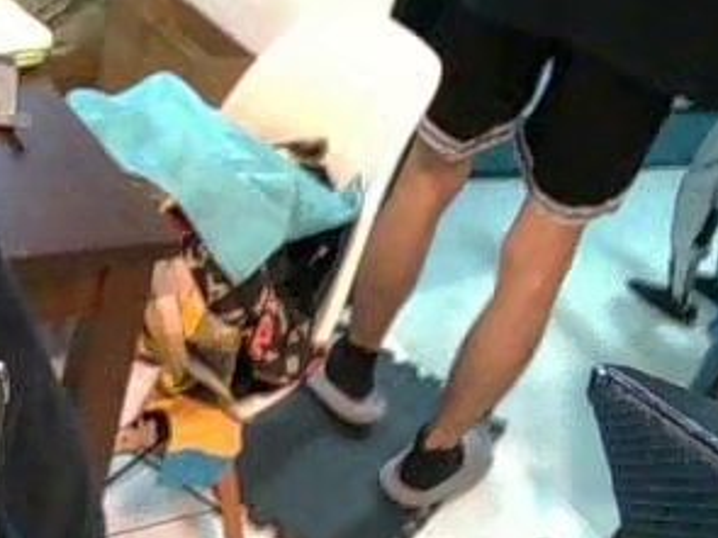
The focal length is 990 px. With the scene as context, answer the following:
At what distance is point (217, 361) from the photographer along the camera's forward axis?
37.40 inches

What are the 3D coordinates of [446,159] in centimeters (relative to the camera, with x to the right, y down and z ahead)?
(11.1, -14.5, 131.4)

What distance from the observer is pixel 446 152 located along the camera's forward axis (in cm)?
130.5

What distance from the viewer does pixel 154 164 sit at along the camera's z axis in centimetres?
94.4

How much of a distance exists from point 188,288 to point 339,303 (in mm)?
168

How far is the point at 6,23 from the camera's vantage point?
0.935 m

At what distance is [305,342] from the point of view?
0.976 meters

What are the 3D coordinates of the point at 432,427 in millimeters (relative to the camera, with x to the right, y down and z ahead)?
(100, 226, 1426)

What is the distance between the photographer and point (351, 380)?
1.552 m

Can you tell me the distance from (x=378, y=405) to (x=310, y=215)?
2.070ft

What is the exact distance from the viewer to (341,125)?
105.1 centimetres

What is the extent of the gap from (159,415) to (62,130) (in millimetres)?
293

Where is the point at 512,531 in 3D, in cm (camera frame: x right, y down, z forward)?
(21.5, 37.7, 144.6)

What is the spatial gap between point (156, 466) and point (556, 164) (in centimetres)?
62.3

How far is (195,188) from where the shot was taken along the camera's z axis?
3.110ft

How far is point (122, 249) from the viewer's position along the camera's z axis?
74.3cm
